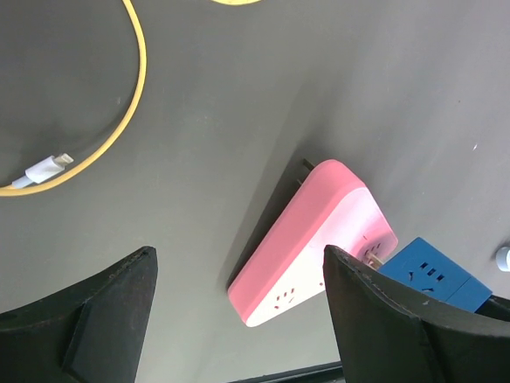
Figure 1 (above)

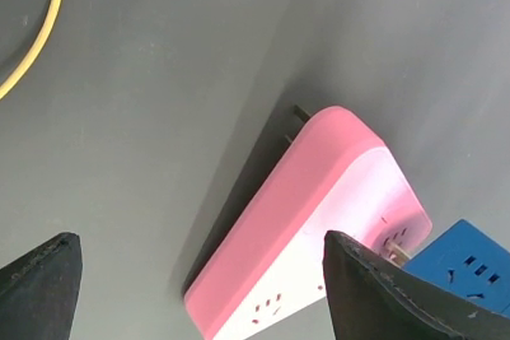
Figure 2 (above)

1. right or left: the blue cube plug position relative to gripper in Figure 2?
Right
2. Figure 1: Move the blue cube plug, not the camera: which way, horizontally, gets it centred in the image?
Left
